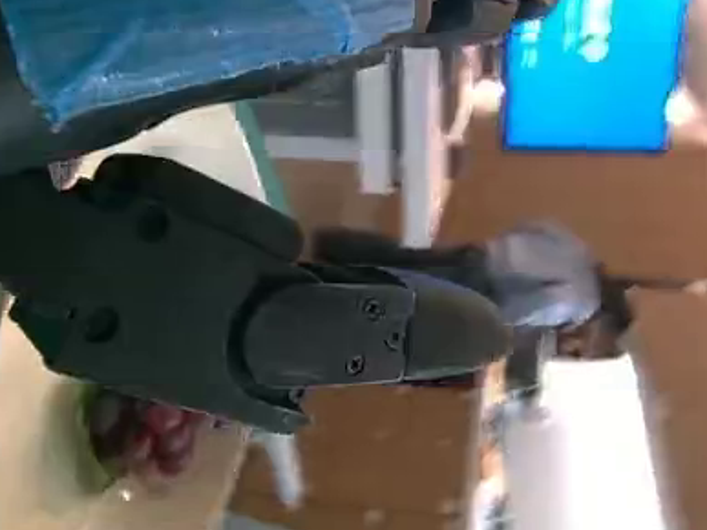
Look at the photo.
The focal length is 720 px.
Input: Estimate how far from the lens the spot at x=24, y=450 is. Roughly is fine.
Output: about 32 cm
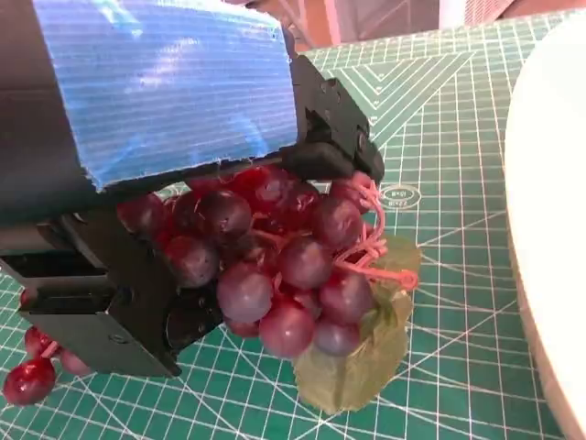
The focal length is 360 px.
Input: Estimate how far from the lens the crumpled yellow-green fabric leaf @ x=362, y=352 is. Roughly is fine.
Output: about 12 cm
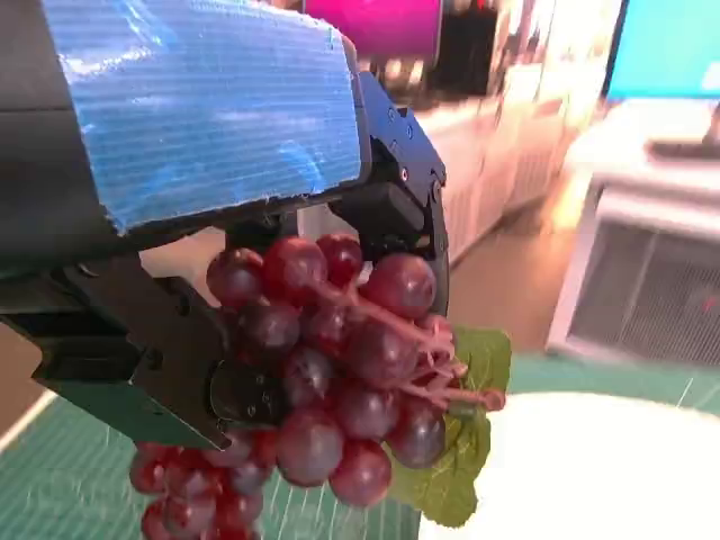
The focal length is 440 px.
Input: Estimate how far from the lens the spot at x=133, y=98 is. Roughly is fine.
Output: about 5 cm
